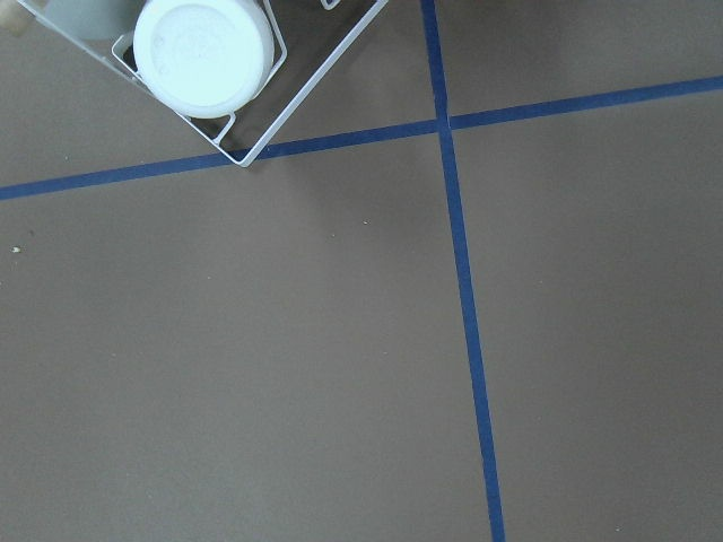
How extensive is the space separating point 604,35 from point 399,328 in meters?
0.26

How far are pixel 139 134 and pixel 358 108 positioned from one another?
169 mm

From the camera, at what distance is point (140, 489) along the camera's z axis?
41.5 centimetres

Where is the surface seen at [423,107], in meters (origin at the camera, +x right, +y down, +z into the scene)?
(0.045, -0.122, 0.387)

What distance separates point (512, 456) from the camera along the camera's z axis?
39.5 centimetres

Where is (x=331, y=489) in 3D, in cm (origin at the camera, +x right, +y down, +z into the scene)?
(-2.3, 16.6, 40.5)

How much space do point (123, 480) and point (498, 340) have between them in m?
0.31

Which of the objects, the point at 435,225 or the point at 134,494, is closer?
the point at 435,225

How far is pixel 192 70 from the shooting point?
23.5 centimetres

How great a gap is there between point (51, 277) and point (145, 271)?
0.08 m

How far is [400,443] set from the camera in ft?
1.31

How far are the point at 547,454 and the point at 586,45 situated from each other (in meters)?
0.30

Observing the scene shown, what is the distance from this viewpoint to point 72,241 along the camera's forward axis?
409mm

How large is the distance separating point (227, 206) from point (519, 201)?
0.22 m

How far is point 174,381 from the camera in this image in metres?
0.41

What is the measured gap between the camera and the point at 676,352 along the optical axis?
382 mm

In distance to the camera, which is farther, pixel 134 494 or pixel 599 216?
pixel 134 494

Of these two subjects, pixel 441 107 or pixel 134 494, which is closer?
pixel 441 107

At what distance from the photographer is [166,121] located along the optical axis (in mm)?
400

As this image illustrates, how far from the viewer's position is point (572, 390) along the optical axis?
38.9 centimetres

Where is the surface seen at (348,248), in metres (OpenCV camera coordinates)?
(-0.010, -0.019, 0.395)
